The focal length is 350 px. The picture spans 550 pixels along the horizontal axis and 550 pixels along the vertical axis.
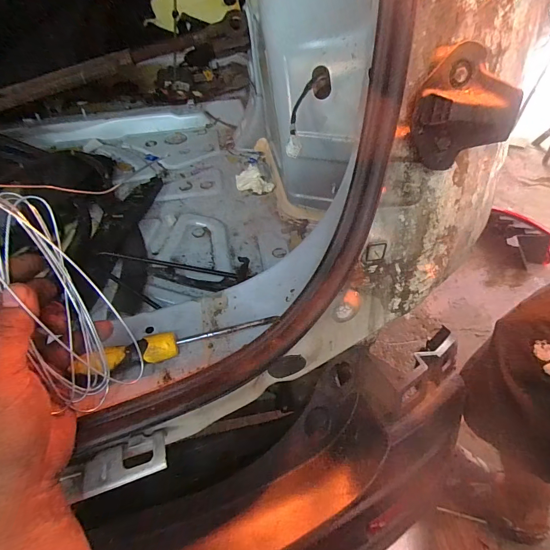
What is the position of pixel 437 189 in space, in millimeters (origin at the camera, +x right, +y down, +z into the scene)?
(155, -82, 333)

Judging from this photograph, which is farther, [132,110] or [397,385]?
[132,110]

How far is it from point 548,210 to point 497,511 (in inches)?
52.93

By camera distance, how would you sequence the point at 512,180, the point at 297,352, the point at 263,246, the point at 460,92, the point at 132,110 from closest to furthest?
the point at 460,92
the point at 297,352
the point at 263,246
the point at 132,110
the point at 512,180

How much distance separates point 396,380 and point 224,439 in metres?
0.228

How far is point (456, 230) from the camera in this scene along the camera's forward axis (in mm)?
369

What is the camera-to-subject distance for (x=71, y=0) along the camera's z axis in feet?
3.474

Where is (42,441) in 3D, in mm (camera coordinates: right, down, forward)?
(-145, 103, 218)

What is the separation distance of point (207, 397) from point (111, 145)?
895mm

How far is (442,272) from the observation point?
391mm

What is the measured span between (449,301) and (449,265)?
0.950 m

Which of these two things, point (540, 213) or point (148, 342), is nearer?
point (148, 342)

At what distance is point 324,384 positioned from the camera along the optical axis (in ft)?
1.510

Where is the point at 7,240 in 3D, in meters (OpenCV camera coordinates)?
(-0.179, -0.023, 0.234)

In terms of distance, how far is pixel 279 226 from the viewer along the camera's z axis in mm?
733

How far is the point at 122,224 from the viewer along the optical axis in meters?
0.719

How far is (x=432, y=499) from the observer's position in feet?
2.631

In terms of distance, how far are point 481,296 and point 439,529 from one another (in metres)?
0.770

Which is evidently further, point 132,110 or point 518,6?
point 132,110

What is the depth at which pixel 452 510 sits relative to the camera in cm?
79.6

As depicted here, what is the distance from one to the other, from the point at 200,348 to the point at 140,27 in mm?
1365

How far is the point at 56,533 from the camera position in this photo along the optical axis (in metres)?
0.228

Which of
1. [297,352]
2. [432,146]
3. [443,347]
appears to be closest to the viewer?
[432,146]
